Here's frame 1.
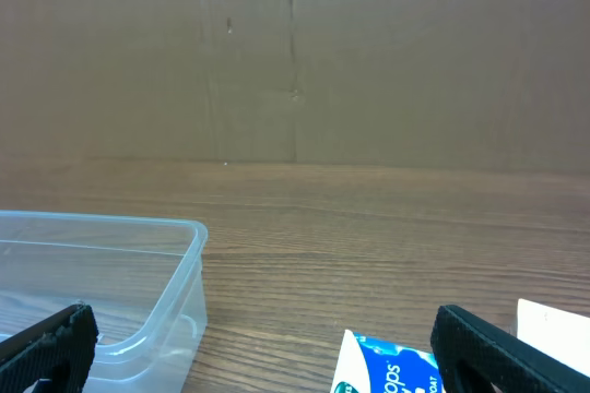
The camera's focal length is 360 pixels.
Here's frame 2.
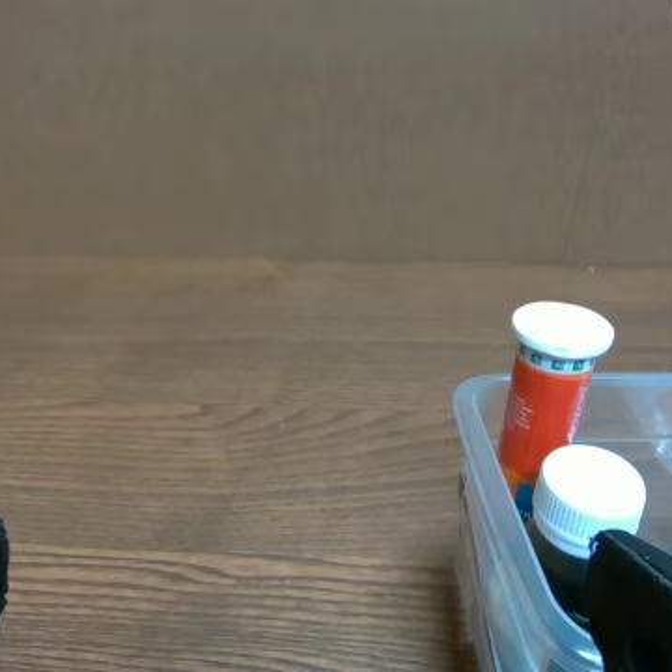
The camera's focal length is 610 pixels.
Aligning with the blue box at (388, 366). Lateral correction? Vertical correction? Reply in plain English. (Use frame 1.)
Shift it 8.9 cm right and 13.8 cm down.

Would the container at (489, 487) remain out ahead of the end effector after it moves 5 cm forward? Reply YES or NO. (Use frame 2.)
YES

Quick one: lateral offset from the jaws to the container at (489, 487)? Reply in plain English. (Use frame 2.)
6.5 cm right.

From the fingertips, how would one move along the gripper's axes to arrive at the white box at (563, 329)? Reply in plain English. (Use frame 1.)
Looks like 21.9 cm right, 12.2 cm down and 12.0 cm forward.

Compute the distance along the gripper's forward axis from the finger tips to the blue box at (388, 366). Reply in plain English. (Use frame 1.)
10.2 cm or so.

